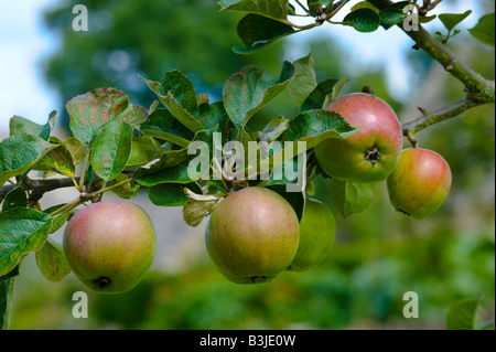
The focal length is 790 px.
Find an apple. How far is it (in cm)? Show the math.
Pixel: (252, 235)
Endpoints: (228, 278), (276, 193)
Size in pixels = √((276 − 228)² + (278 − 193)²) = 98 px
Actual size ≈ 7.1 cm
Distance from the camera = focal length × actual size ÷ size in pixels = 790 × 7.1 ÷ 98 = 57.2 cm
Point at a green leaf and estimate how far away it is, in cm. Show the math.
Pixel: (311, 131)
Endpoints: (270, 158), (343, 118)
Size in pixels = √((343 − 270)² + (158 − 118)²) = 83 px
Actual size ≈ 6.1 cm
Distance from the camera = focal length × actual size ÷ size in pixels = 790 × 6.1 ÷ 83 = 58.1 cm
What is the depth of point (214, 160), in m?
0.585
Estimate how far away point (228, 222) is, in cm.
57.4
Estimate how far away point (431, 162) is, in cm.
70.8
